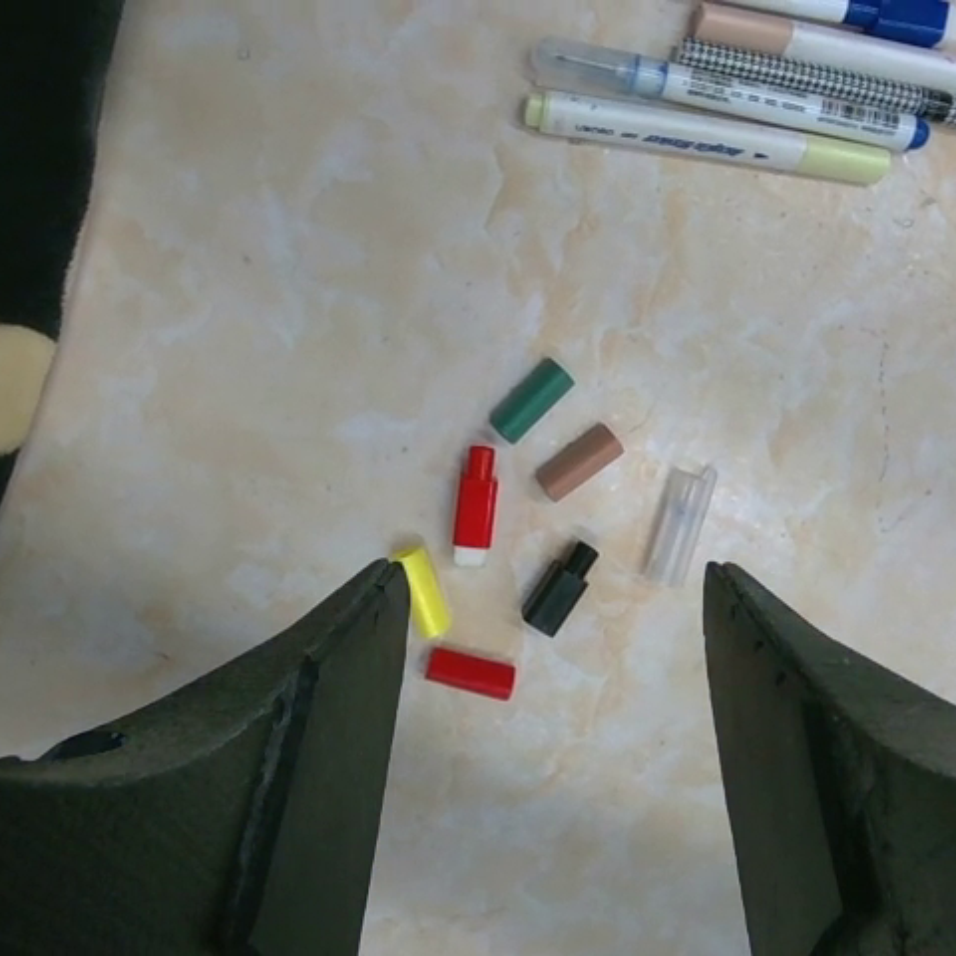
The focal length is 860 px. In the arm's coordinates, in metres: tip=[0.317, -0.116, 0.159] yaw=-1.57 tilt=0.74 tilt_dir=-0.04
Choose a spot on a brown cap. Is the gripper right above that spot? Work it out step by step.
Brown cap: pixel (578, 463)
Going straight down, the gripper lands at: (538, 481)
Gap right in the image ≈ 0.013 m
Gap up in the image ≈ 0.006 m
Image right, in the arm's axes = (cos(yaw), sin(yaw)) = (cos(-1.57), sin(-1.57)) = (0.001, -1.000)
Image up, in the arm's axes = (-sin(yaw), cos(yaw)) = (1.000, 0.001)
Move = gap right × image right + gap up × image up = 0.013 × (0.001, -1.000) + 0.006 × (1.000, 0.001) = (0.006, -0.013) m
Target = tip + move = (0.317, -0.116) + (0.006, -0.013) = (0.323, -0.129) m
Length of the move = √(0.006² + (-0.013)²) = 0.014 m
Lined up (within 0.02 m)? 0.014 < 0.02, so yes
